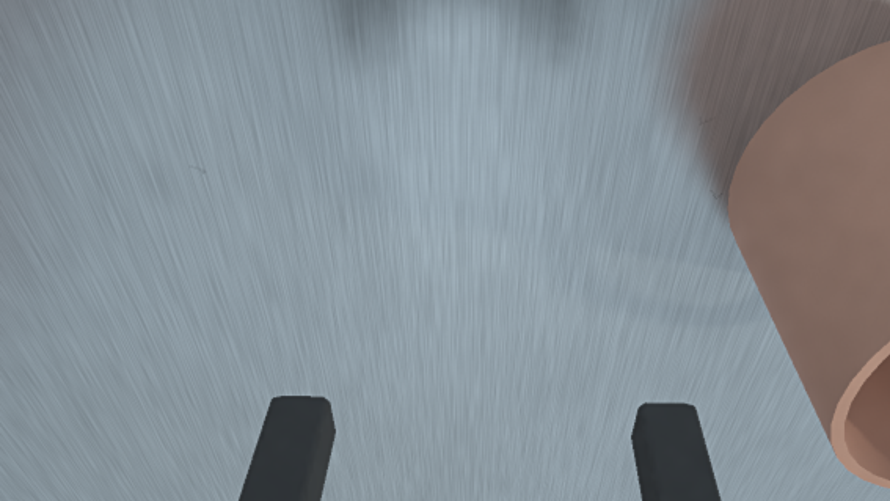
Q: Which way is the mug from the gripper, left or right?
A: Right
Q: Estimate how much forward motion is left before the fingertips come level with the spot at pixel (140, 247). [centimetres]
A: 8.0 cm
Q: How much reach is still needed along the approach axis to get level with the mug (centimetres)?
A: 2.6 cm
